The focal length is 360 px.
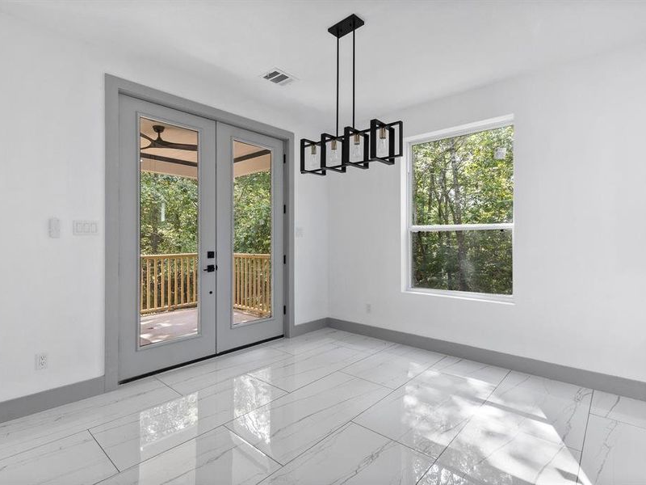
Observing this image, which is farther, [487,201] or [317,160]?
[487,201]

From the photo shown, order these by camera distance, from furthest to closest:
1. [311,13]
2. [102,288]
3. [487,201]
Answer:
[487,201] → [102,288] → [311,13]

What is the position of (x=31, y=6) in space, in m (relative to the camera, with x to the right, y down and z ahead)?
(-1.92, -1.56, 2.40)

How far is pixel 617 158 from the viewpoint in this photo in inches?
113

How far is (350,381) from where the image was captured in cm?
311

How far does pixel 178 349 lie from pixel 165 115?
220 cm

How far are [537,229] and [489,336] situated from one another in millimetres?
1131

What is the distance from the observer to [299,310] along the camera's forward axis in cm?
461

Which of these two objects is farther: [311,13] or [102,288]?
[102,288]

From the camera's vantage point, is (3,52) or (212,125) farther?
(212,125)

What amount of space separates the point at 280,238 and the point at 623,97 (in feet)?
11.6

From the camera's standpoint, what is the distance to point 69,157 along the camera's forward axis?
108 inches

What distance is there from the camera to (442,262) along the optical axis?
13.3 feet

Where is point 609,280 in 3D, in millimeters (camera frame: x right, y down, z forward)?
(2328, 305, 2895)

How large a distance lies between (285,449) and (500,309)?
2.44 metres

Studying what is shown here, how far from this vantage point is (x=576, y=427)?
7.69ft

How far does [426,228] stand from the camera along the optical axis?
4132 millimetres

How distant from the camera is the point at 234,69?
321 centimetres

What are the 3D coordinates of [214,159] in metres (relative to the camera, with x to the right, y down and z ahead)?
(-1.12, -0.85, 3.71)

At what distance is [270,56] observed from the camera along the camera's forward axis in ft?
9.85

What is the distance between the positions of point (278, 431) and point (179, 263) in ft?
6.14

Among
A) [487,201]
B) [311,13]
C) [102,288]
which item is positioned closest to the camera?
[311,13]

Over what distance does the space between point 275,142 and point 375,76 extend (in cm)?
153
